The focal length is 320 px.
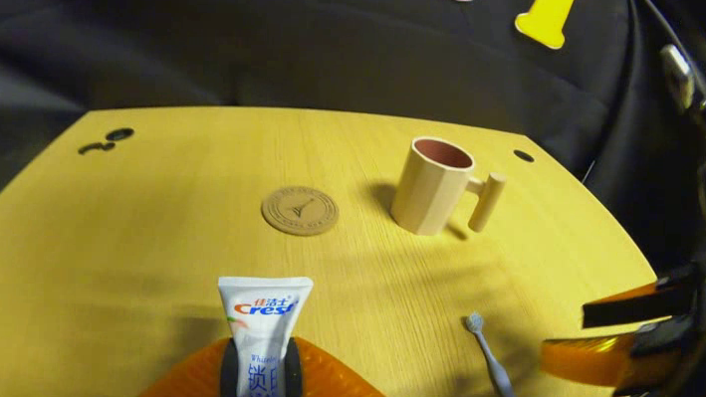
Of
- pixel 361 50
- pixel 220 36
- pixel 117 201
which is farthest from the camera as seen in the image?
pixel 361 50

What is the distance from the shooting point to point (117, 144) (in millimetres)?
404

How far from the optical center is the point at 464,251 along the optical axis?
36.7 cm

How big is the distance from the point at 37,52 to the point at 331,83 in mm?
587

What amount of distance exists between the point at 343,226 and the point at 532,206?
1.199 ft

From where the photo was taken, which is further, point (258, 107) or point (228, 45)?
point (258, 107)

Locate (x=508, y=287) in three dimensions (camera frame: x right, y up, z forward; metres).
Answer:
(0.189, -0.112, 0.332)

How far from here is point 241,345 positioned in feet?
0.37

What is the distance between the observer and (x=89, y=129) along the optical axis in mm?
431

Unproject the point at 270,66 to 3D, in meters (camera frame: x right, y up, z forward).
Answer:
(-0.137, 0.277, 0.524)

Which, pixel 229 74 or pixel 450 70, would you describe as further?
pixel 450 70

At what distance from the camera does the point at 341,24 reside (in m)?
0.49

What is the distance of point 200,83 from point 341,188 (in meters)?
0.36

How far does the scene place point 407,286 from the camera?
12.06 inches

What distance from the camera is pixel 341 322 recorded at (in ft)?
0.84

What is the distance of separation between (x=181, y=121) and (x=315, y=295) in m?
0.45

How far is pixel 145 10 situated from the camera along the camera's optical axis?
362 mm

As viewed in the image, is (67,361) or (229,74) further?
(229,74)

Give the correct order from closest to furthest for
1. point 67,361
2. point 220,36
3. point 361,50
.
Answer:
1. point 67,361
2. point 220,36
3. point 361,50

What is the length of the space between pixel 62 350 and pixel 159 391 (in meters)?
0.19

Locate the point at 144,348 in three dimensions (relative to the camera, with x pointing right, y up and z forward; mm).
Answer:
(-152, -136, 181)

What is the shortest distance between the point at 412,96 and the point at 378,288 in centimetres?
48.7

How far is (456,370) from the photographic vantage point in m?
0.23
